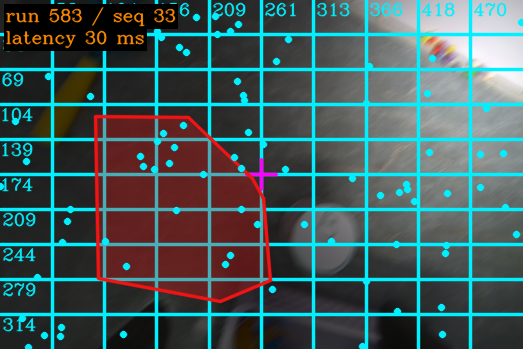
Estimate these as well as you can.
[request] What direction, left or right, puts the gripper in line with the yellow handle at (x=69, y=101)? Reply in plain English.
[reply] My answer: left.
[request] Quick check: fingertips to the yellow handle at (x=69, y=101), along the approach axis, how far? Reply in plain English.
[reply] Around 20 centimetres forward.
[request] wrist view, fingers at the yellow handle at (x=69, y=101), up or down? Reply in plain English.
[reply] Go up.
